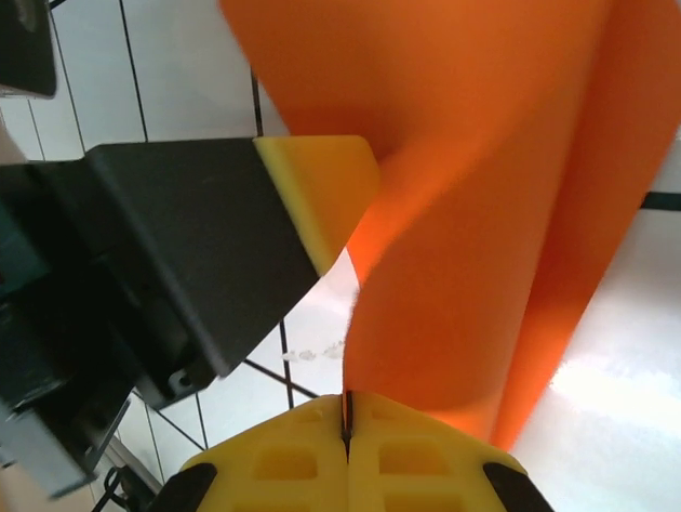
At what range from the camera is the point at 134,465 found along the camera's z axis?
443mm

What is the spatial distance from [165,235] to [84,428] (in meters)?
0.05

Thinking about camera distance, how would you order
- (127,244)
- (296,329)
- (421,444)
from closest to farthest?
(421,444) → (127,244) → (296,329)

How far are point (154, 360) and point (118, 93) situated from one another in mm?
198

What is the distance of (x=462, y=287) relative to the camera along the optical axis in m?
0.12

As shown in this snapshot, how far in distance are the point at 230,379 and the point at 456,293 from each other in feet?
0.55

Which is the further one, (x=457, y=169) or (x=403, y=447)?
(x=457, y=169)

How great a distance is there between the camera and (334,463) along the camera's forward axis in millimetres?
63

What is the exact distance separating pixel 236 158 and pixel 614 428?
118mm

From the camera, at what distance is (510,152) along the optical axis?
0.10 meters

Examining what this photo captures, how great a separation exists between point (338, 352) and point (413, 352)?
4.6cm

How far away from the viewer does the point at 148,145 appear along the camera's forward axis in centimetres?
8.9

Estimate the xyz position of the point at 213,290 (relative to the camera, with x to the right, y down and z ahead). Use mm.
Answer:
(-29, 8, 96)

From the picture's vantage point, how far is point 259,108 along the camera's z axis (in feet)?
0.55

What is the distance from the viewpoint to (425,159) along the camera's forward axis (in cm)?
12.2

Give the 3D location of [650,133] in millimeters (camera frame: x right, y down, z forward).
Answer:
(64, -25, 88)

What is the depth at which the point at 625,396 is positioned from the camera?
0.354 feet

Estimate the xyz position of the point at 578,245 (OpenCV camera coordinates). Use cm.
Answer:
(5.7, -0.3, 10.2)

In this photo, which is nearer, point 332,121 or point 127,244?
point 127,244

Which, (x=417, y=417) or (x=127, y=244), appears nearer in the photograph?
(x=417, y=417)

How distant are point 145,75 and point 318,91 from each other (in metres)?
0.12

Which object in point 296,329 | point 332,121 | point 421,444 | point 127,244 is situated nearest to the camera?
point 421,444

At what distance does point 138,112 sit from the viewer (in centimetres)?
23.4
